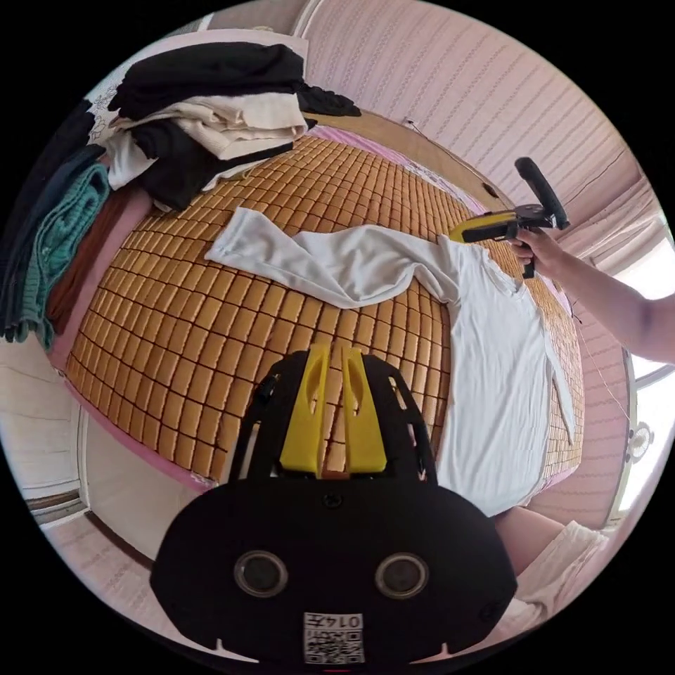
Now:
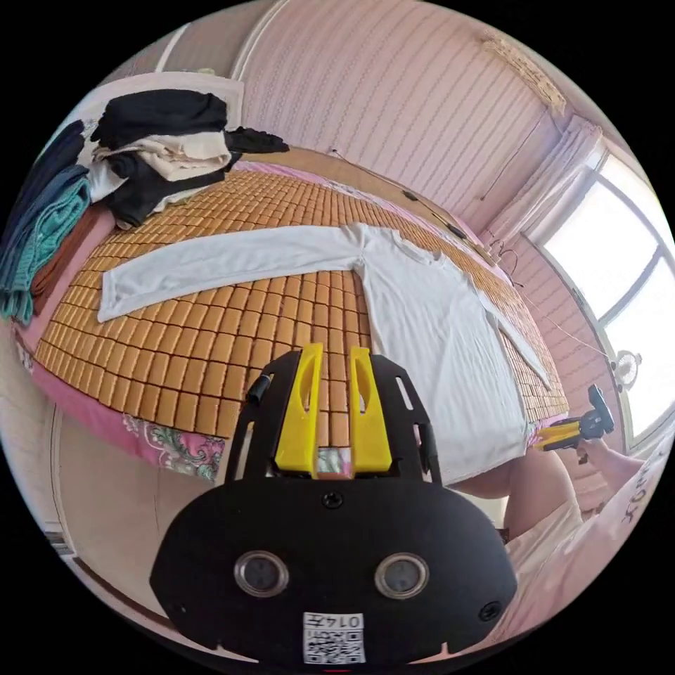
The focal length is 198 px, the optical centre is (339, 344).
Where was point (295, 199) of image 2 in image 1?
[378, 187]
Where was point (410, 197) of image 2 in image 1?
[490, 192]
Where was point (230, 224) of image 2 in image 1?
[303, 219]
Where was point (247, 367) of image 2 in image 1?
[328, 437]
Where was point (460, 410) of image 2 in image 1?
[495, 471]
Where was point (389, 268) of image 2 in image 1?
[475, 305]
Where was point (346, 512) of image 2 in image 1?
on the gripper
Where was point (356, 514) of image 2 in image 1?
on the gripper
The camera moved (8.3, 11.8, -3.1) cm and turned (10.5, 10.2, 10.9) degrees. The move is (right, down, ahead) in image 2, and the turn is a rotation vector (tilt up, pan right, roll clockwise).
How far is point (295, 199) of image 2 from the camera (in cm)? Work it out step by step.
In image 1: (378, 187)
Lens distortion: too large to triangulate
Depth by eye ≈ 48.1 cm
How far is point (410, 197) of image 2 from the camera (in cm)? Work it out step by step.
In image 1: (490, 192)
Lens distortion: too large to triangulate
Depth by eye ≈ 108.1 cm
